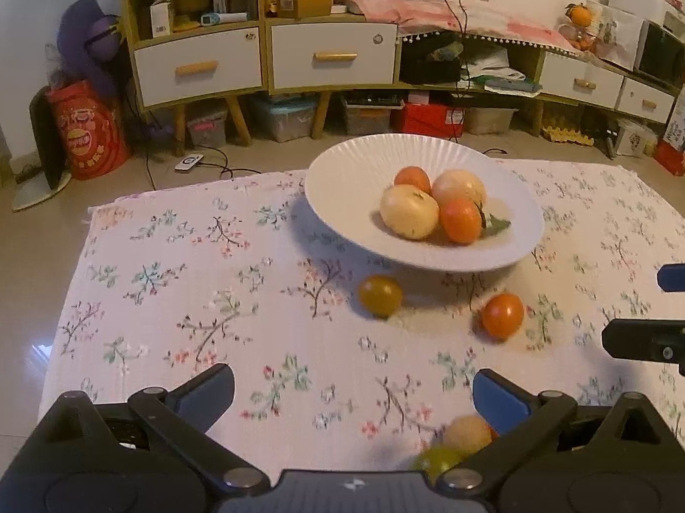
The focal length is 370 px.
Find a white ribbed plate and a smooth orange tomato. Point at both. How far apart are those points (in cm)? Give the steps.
White ribbed plate: at (346, 182), depth ≈ 33.5 cm
Smooth orange tomato: at (410, 175), depth ≈ 32.6 cm
Offset in the image plane ≈ 5.8 cm
Depth offset = 33.5 − 32.6 = 0.9 cm
Straight-line distance = √(offset in the image plane² + depth offset²) = √(5.8² + 0.9²) = 5.9 cm
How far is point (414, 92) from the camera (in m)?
1.08
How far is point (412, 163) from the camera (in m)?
0.37
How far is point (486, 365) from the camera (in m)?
0.24
